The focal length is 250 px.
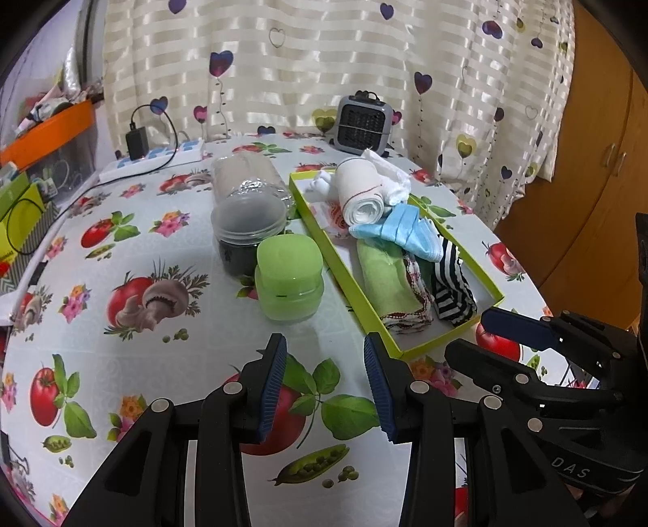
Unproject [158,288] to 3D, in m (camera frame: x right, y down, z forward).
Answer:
(-0.169, 0.013, 0.215)

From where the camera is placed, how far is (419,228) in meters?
0.22

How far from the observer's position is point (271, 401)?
83 mm

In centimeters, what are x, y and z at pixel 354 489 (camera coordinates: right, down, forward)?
(2.1, 14.6, 12.4)

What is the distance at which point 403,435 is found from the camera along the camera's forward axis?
0.213ft

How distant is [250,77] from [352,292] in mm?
535

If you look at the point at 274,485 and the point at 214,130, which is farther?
the point at 214,130

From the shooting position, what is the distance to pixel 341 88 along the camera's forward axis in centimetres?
49.9

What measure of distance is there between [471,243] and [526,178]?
70.0 cm

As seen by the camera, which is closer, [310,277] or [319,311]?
[310,277]

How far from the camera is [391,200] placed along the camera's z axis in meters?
0.26

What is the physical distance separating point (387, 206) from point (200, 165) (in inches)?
14.74

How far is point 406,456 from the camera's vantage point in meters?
0.14

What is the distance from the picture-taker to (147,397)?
0.14 meters

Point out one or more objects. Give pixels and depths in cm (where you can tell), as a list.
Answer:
- patterned tablecloth [134, 336]: 17.7 cm
- light blue mask [400, 233]: 20.6 cm
- green lidded jar [289, 279]: 16.9 cm
- striped black-and-white fabric [452, 292]: 21.6 cm
- long yellow-green tray [324, 243]
- rolled white bandage [360, 195]: 22.6 cm

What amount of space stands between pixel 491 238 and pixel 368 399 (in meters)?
0.34

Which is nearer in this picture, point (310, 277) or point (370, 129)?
point (310, 277)

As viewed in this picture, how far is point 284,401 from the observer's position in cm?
16.6
